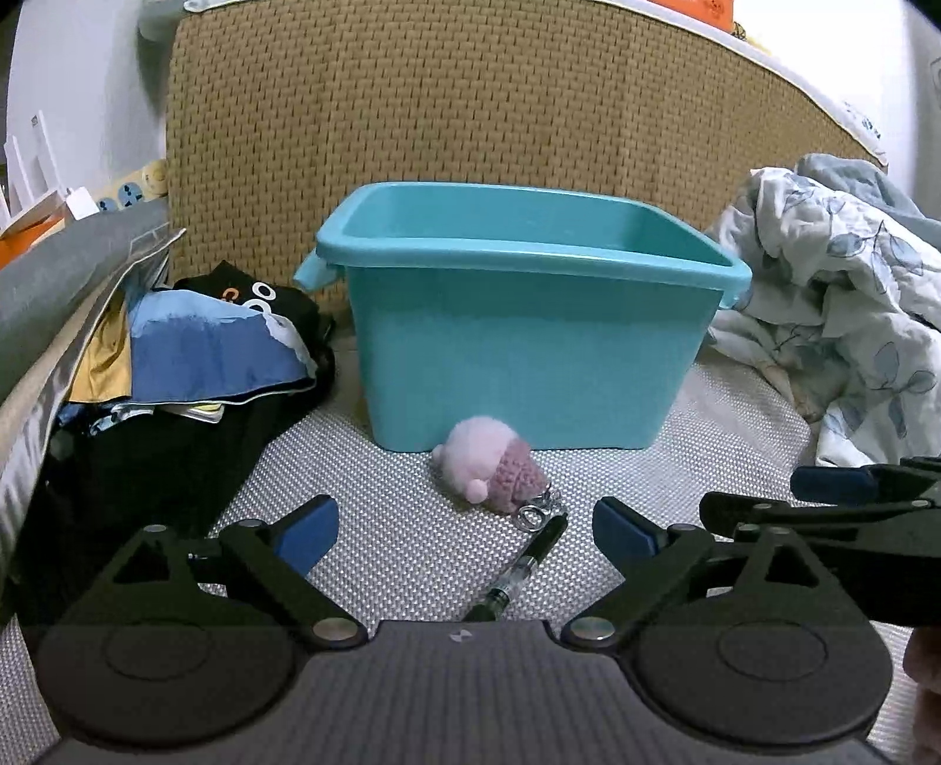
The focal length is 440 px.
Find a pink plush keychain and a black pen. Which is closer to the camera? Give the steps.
Pink plush keychain: at (485, 461), depth ≈ 24.7 cm
Black pen: at (507, 585), depth ≈ 20.4 cm
Compare the depths: 20.4 < 24.7
Closer: black pen
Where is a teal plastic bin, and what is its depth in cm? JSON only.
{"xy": [557, 314], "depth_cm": 23.9}
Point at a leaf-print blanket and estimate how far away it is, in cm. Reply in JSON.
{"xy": [838, 317], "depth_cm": 28.7}
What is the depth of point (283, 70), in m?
0.35
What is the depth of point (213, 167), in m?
0.40
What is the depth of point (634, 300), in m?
0.23
